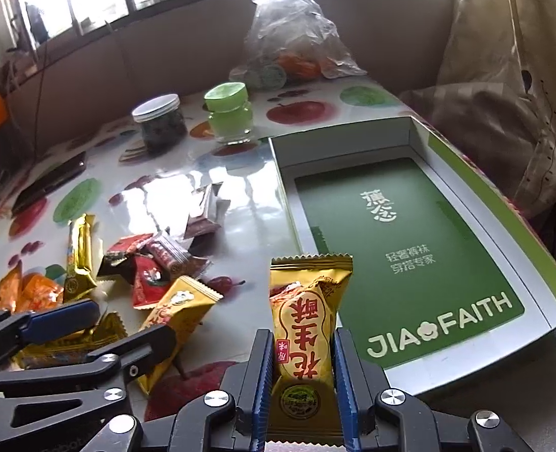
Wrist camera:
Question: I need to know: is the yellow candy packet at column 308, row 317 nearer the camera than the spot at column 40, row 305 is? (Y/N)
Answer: Y

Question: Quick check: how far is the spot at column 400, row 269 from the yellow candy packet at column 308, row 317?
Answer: Measured in 3D, the distance from the spot at column 400, row 269 to the yellow candy packet at column 308, row 317 is 11 centimetres.

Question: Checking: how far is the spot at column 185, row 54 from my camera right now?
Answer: The camera sees the spot at column 185, row 54 at a depth of 57 centimetres.

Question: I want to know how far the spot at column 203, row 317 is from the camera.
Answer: The depth of the spot at column 203, row 317 is 20 centimetres.

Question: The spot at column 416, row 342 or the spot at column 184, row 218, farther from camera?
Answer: Of the spot at column 416, row 342 and the spot at column 184, row 218, the one farther from the camera is the spot at column 184, row 218.

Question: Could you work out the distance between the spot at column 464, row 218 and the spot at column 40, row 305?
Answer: From the spot at column 464, row 218 to the spot at column 40, row 305 it is 37 centimetres.

